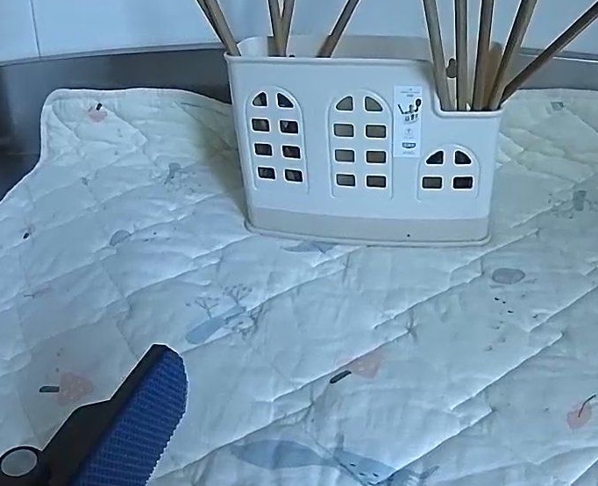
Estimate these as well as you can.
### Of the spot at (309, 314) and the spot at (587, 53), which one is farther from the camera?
The spot at (587, 53)

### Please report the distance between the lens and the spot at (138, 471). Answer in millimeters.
89 mm

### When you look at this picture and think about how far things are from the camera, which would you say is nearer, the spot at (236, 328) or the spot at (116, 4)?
The spot at (236, 328)

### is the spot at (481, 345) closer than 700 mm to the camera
Yes

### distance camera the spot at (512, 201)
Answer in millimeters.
436 mm

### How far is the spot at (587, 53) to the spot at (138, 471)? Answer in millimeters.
508 mm

